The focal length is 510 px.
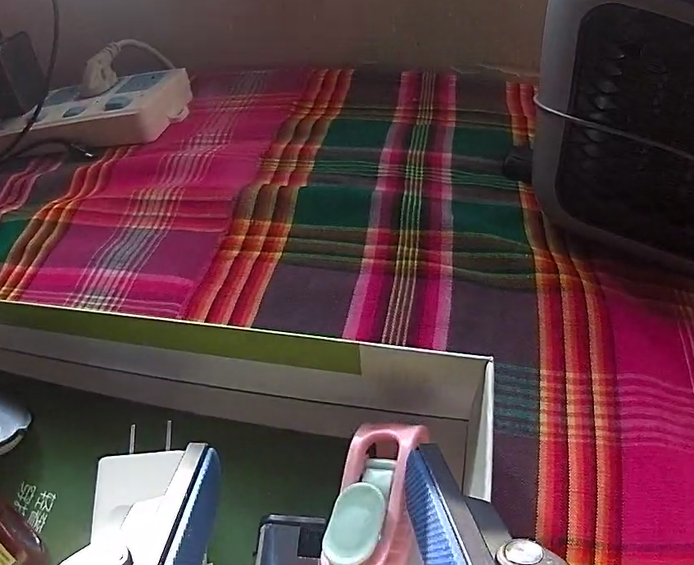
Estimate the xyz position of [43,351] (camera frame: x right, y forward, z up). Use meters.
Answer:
(-0.125, 0.180, -0.026)

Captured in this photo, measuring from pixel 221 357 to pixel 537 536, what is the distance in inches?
4.55

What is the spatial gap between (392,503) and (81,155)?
1.036 feet

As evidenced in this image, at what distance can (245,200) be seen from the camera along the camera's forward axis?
0.840ft

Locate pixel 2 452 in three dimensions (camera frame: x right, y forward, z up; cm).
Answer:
(-12.3, 14.2, -5.9)

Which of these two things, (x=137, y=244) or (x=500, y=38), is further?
(x=500, y=38)

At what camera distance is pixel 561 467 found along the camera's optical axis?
14.8cm

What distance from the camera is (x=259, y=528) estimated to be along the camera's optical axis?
0.128 meters

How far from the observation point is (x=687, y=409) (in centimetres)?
15.7

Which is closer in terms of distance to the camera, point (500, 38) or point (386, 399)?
point (386, 399)

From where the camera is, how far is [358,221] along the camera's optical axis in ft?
0.785

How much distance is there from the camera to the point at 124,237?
244 millimetres

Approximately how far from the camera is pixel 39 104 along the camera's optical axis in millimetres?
311

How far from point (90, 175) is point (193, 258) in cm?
12.7

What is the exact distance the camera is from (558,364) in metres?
0.177

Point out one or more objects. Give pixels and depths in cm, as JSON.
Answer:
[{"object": "grey fan heater", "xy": [664, 125], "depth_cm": 16.4}, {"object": "white charger plug", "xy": [128, 485], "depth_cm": 12.8}, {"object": "pink-and-teal clip", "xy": [378, 518], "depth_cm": 11.0}]

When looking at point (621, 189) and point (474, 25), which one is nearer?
point (621, 189)

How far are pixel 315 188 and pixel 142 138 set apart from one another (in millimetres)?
143
